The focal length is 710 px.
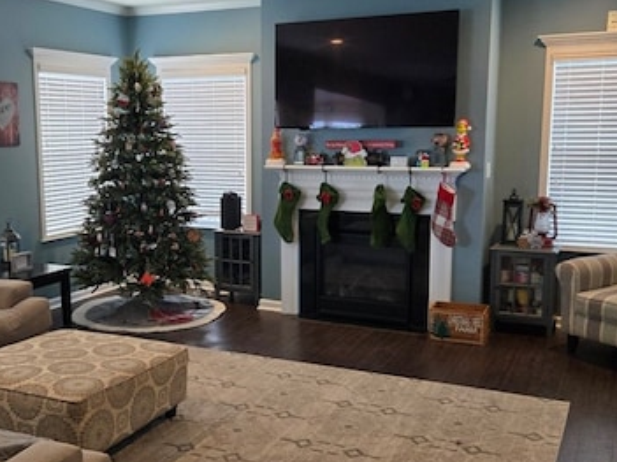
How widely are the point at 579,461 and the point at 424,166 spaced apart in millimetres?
2625

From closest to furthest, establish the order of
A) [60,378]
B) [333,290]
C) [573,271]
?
[60,378] < [573,271] < [333,290]

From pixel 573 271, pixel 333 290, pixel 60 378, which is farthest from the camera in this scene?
pixel 333 290

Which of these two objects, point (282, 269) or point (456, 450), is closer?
point (456, 450)

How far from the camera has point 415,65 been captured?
549cm

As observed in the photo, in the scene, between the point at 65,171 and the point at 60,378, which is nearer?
the point at 60,378

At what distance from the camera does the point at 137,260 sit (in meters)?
5.72

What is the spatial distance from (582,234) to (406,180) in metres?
1.44

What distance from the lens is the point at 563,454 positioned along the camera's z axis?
11.7 feet

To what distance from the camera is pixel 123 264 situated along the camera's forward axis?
5728 mm

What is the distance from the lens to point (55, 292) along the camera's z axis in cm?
623

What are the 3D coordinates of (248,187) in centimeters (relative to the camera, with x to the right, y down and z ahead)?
(-58, -42, 685)

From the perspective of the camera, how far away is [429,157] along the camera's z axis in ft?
18.3

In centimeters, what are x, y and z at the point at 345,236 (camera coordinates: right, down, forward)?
(30, 4, 595)

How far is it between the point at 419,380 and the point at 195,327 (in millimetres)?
1965

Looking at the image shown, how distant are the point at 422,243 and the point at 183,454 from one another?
288cm

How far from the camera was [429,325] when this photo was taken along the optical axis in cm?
556

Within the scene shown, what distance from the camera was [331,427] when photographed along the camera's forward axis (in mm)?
3796

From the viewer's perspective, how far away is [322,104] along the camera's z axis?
19.1ft

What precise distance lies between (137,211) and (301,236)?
1385mm

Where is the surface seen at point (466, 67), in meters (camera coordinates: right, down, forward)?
(1.18, -1.23, 5.45)

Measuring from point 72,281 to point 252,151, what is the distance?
6.78ft

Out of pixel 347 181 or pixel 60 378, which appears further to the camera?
pixel 347 181
